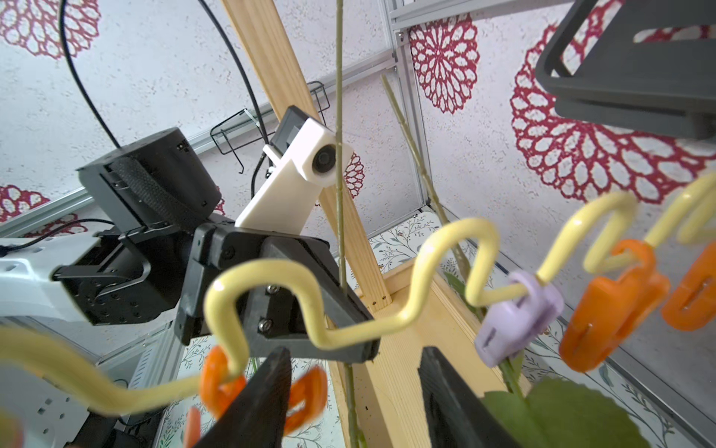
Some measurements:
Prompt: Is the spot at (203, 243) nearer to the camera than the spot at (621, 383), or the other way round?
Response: the spot at (203, 243)

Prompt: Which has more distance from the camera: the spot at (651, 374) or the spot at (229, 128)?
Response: the spot at (229, 128)

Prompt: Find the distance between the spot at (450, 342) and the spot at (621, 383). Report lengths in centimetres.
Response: 20.5 centimetres

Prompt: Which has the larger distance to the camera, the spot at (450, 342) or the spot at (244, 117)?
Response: the spot at (244, 117)

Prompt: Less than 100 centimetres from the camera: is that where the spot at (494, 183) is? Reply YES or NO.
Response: YES

